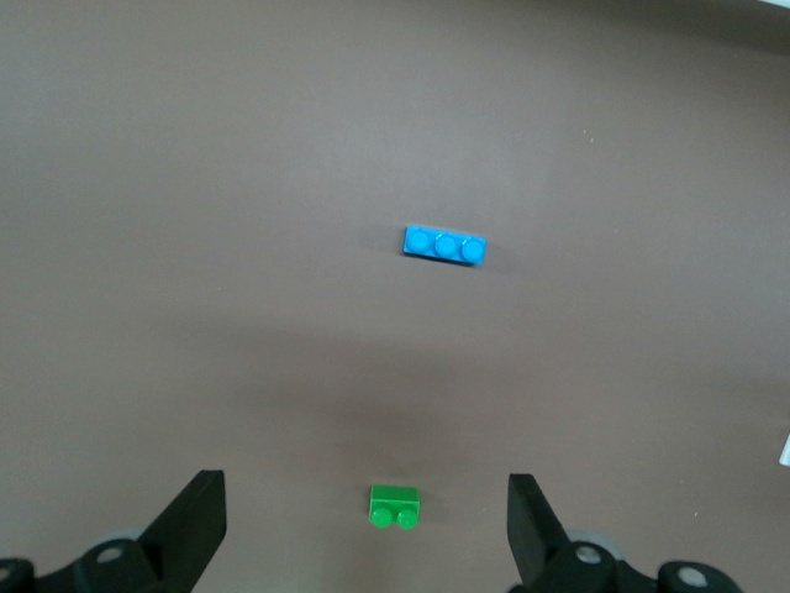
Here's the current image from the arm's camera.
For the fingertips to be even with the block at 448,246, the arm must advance 39.9 cm.
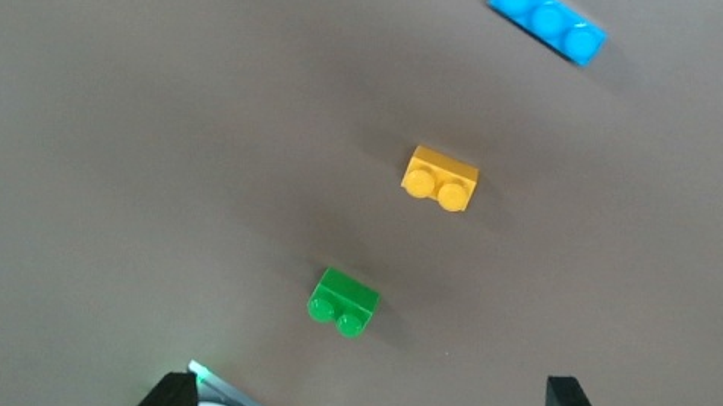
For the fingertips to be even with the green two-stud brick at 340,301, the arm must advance 41.1 cm.
